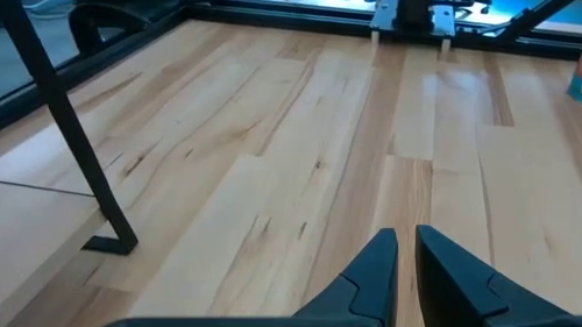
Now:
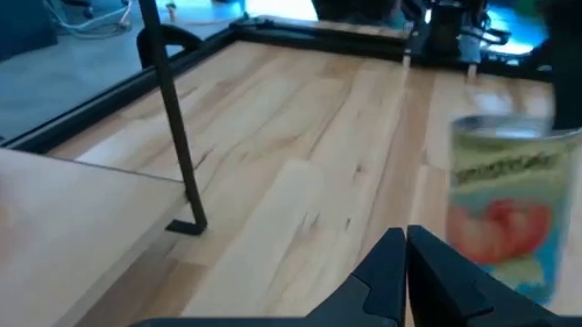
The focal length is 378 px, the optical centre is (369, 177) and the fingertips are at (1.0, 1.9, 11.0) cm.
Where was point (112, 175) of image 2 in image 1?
[18, 189]
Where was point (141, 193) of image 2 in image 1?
[50, 210]
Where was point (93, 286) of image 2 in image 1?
out of view
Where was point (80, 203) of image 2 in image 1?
out of view
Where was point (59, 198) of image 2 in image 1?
out of view
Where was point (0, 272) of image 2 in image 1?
out of view
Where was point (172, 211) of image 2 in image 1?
[85, 231]
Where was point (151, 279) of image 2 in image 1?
[63, 315]
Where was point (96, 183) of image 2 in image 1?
[2, 198]
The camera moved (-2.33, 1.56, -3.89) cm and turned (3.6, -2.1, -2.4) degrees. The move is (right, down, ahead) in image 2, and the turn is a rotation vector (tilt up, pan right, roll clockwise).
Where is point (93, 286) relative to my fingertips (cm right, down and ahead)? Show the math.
In image 1: out of view, so can't triangulate
Estimated depth ≈ 20.7 cm
Right of the camera ≈ -15.3 cm
Down from the camera ≈ 6.1 cm
From the fingertips = (right, down, depth) - fingertips = (-15.3, 6.1, 20.7) - (1.0, 1.9, 11.0) = (-16.3, 4.2, 9.7) cm
Between the fingers? no
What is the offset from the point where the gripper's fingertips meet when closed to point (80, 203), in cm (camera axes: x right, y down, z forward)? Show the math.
In image 1: out of view, so can't triangulate
Estimated depth ≈ 25.4 cm
Right of the camera ≈ -19.6 cm
Down from the camera ≈ 1.8 cm
From the fingertips = (right, down, depth) - fingertips = (-19.6, 1.8, 25.4) - (1.0, 1.9, 11.0) = (-20.6, -0.1, 14.4) cm
Between the fingers? no
